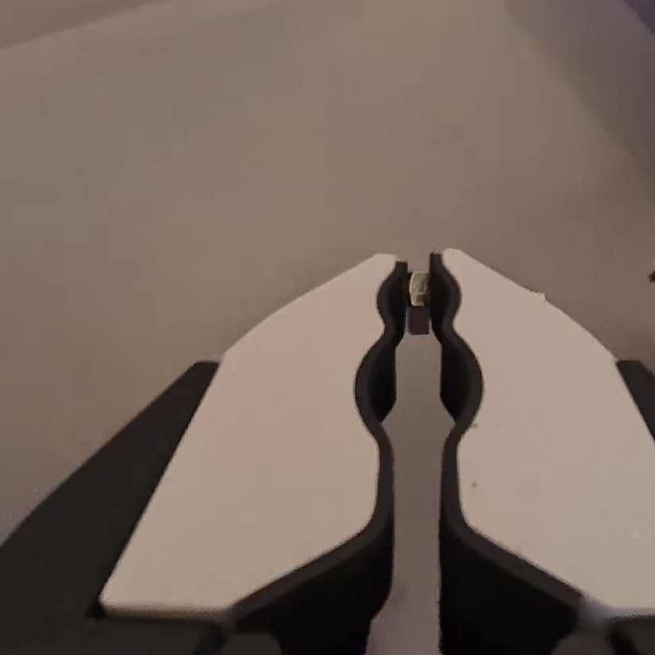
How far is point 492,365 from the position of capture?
9.2cm

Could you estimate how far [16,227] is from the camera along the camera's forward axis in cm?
26.2

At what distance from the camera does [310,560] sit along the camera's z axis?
69 mm

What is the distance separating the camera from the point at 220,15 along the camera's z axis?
12.32 inches

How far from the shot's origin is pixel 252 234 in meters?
0.276

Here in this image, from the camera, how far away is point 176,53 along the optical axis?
0.988 feet

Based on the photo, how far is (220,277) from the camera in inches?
10.51

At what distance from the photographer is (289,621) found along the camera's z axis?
68mm

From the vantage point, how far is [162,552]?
0.237 feet
